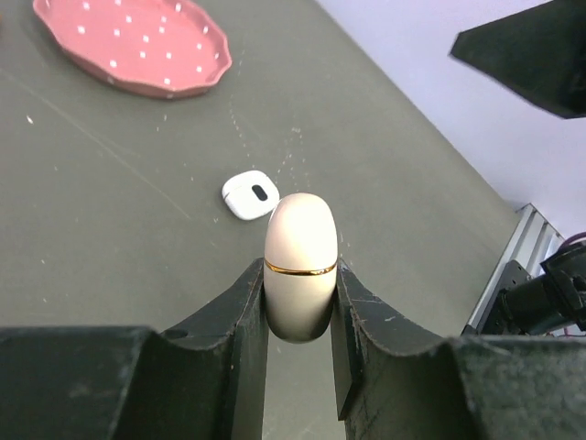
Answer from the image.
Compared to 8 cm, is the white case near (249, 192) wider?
No
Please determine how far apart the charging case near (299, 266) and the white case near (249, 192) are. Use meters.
Roughly 0.236 m
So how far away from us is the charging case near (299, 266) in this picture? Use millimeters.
Roughly 103 mm
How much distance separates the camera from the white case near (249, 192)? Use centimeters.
Roughly 33.1 cm
